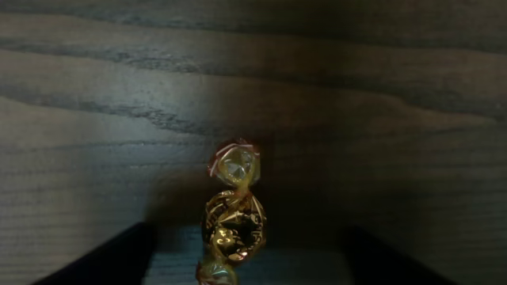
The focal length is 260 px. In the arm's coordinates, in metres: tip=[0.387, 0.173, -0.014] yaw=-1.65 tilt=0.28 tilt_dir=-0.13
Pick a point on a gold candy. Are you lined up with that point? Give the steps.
Gold candy: pixel (235, 214)
Spot straight below the gripper: (253, 224)
Error right in the picture ≈ -0.006 m
Error up in the picture ≈ 0.013 m
Picture right, in the arm's axes = (cos(yaw), sin(yaw)) = (cos(-1.65), sin(-1.65)) = (-0.079, -0.997)
Picture up, in the arm's axes = (-sin(yaw), cos(yaw)) = (0.997, -0.079)
Move = error right · picture right + error up · picture up = -0.006 · (-0.079, -0.997) + 0.013 · (0.997, -0.079) = (0.013, 0.005) m
New position = tip + move = (0.387, 0.173) + (0.013, 0.005) = (0.400, 0.178) m
Length of the move = √(0.013² + 0.005²) = 0.014 m
Lined up (within 0.02 m)? 0.014 < 0.02, so yes
